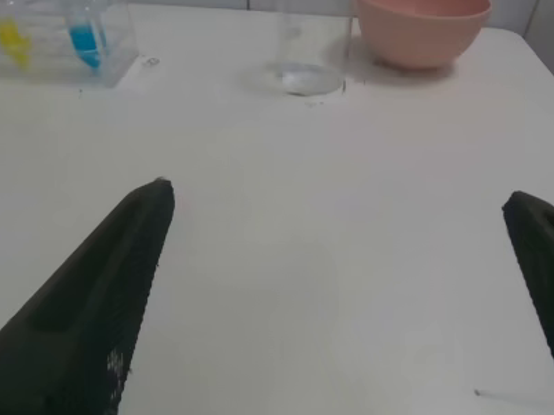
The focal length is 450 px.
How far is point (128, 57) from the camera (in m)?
0.496
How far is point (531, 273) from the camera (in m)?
0.107
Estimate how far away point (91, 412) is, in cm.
7.5
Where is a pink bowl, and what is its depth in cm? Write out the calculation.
Location: (409, 26)
Edges: (360, 22), (484, 22)
Size in pixels = 484 - 360 = 124 px
Actual size ~ 12.6 cm
Distance = focal length * actual size / size in pixels = 450 * 12.6 / 124 = 45.7 cm
